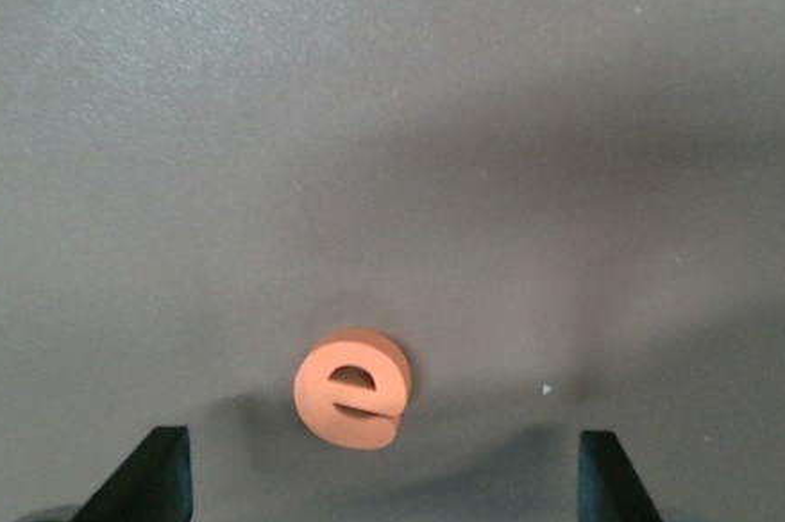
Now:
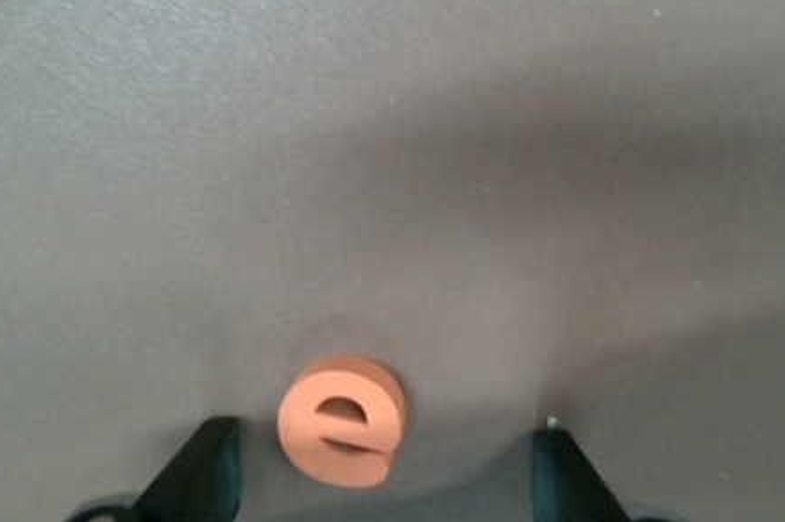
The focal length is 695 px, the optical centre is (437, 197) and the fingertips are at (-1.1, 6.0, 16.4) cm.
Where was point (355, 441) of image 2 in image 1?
[364, 406]
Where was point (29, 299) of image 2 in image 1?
[67, 279]
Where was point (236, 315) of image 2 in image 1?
[255, 292]
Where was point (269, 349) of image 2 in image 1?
[284, 323]
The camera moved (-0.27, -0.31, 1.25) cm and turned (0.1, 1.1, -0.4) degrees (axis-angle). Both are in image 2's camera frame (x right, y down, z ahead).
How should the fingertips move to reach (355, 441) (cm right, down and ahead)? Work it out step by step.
Match in image 1: (364, 406)
Lens distortion: small
Without the rotation = (364, 406) rotated by (-0.1, -1.1, 0.4) degrees = (349, 407)
Shift in y = 407 - 441 = -34 px
Pixels from centre = 407 - 197 = 210 px
Depth = (focal length * move down - pixels from centre * move ahead) / shift = (695 * (-0.31) - 210 * 1.25) / (-34) = (-215.45 - 262.5) / (-34) = -477.95 / (-34) = 14.1 cm
Right of the camera = (x - centre x) * depth / focal length = (355 - 437) * 14.1 / 695 = -1.7 cm
Down from the camera = (y - centre y) * depth / focal length = (441 - 197) * 14.1 / 695 = 5.0 cm
From the fingertips = (right, down, depth) - fingertips = (-1.7, 5.0, 14.1) - (-1.1, 6.0, 16.4) = (-0.6, -1.0, -2.3) cm
Between the fingers? maybe
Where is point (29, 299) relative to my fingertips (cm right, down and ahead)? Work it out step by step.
Match in image 1: (67, 279)
Lens distortion: small
Without the rotation = (67, 279) rotated by (-0.1, -1.1, 0.4) degrees = (49, 278)
Shift in y = 278 - 299 = -21 px
Pixels from centre = 278 - 197 = 81 px
Depth = (focal length * move down - pixels from centre * move ahead) / shift = (695 * (-0.31) - 81 * 1.25) / (-21) = (-215.45 - 101.25) / (-21) = -316.7 / (-21) = 15.1 cm
Right of the camera = (x - centre x) * depth / focal length = (29 - 437) * 15.1 / 695 = -8.9 cm
Down from the camera = (y - centre y) * depth / focal length = (299 - 197) * 15.1 / 695 = 2.2 cm
From the fingertips = (right, down, depth) - fingertips = (-8.9, 2.2, 15.1) - (-1.1, 6.0, 16.4) = (-7.8, -3.8, -1.3) cm
Between the fingers? no
